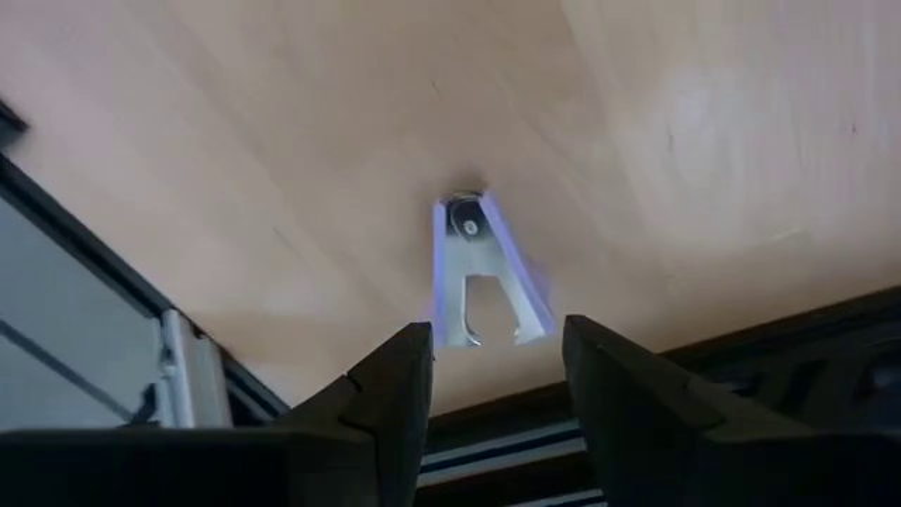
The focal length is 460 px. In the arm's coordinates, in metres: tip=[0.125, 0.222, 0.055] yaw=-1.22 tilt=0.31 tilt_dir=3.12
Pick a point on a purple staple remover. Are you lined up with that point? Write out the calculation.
Purple staple remover: at (476, 252)
Spot straight below the gripper: (503, 209)
Offset right in the image: about -0.009 m
Offset up in the image: about -0.015 m
Image right, in the arm's axes = (cos(yaw), sin(yaw)) = (cos(-1.22), sin(-1.22)) = (0.344, -0.939)
Image up, in the arm's axes = (-sin(yaw), cos(yaw)) = (0.939, 0.344)
Move = offset right * image right + offset up * image up = -0.009 * (0.344, -0.939) + (-0.015) * (0.939, 0.344) = (-0.017, 0.003) m
New position = tip + move = (0.125, 0.222) + (-0.017, 0.003) = (0.108, 0.225) m
Distance to move = sqrt((-0.017)^2 + 0.003^2) = 0.017 m
Lined up (within 0.02 m)? 0.017 < 0.02, so yes
